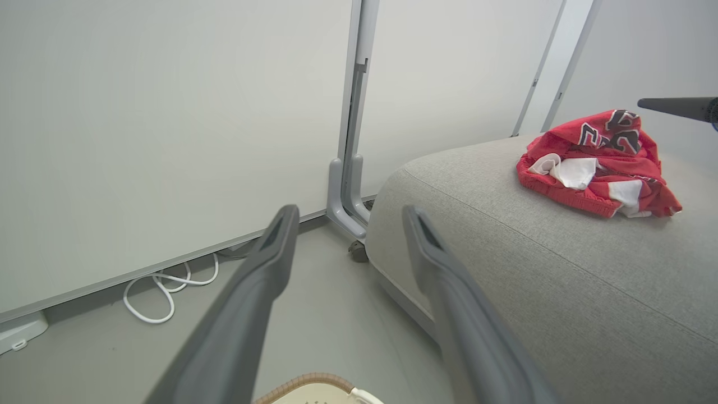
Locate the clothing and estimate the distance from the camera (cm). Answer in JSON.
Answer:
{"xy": [594, 163], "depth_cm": 36.7}

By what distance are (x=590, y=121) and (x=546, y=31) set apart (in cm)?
112.5

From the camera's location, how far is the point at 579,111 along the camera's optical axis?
1.19 meters

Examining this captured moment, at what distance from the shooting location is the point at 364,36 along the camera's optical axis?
661 millimetres

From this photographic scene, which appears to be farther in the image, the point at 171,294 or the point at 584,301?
the point at 171,294

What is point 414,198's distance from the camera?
1.598ft

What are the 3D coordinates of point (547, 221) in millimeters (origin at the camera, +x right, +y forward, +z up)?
(261, 373, -39)

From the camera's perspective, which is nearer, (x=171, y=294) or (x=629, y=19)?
(x=171, y=294)

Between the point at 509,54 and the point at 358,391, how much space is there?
4.091ft

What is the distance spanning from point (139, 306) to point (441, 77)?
1.02m

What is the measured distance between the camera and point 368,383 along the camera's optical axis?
0.50 meters

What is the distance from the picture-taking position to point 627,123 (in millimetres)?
358

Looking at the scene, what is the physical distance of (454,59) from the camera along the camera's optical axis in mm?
887

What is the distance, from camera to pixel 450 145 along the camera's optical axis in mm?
1132

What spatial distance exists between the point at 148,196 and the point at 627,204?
30.77 inches

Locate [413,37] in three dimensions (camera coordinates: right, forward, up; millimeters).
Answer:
(150, 746, 429)

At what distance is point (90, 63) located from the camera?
38.5cm

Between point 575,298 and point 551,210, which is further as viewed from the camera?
point 551,210
